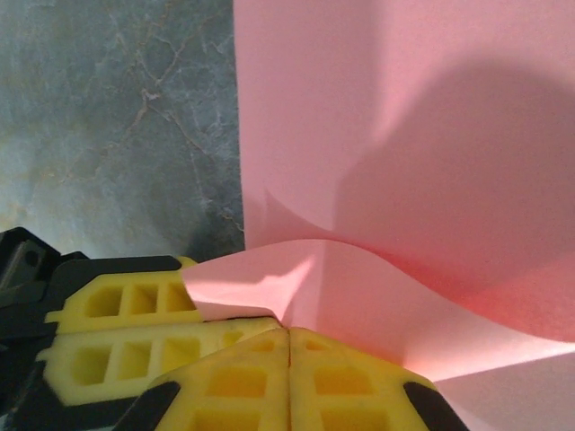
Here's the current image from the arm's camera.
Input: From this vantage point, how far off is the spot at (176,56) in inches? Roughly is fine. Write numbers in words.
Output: Five inches.
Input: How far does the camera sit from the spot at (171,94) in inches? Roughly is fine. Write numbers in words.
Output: Five inches.
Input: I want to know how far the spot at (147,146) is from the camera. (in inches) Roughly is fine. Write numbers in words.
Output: Six inches.
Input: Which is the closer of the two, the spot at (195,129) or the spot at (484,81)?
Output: The spot at (484,81).
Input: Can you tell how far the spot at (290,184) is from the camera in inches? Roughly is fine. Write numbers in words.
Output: Four inches.
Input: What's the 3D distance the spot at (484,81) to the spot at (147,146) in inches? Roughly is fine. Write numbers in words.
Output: Five inches.
